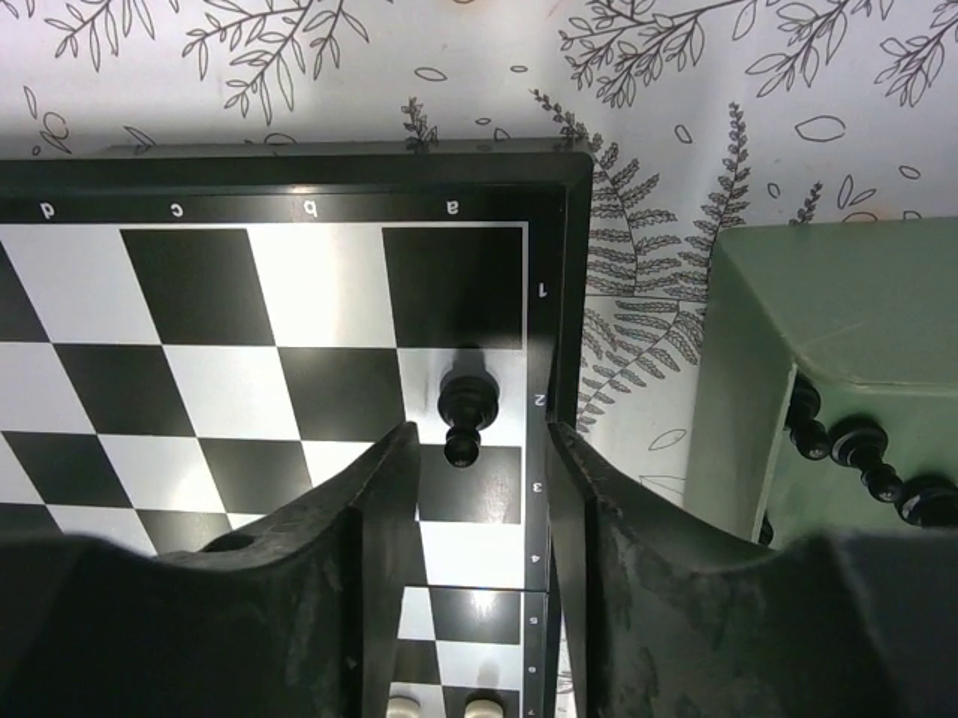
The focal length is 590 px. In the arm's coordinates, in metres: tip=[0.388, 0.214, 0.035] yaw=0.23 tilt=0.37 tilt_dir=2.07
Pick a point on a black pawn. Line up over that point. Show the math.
Black pawn: pixel (470, 397)
Where the gripper would land: (477, 441)
Error right in the image ~ -0.003 m
Error up in the image ~ 0.010 m
Image right, in the arm's axes = (cos(yaw), sin(yaw)) = (cos(0.23), sin(0.23)) = (0.974, 0.228)
Image up, in the arm's axes = (-sin(yaw), cos(yaw)) = (-0.228, 0.974)
Move = error right * image right + error up * image up = -0.003 * (0.974, 0.228) + 0.010 * (-0.228, 0.974) = (-0.005, 0.009) m
Target = tip + move = (0.388, 0.214) + (-0.005, 0.009) = (0.383, 0.223) m
Length of the move = sqrt((-0.005)**2 + 0.009**2) = 0.010 m
Lined up already (within 0.02 m)? 0.010 < 0.02, so yes
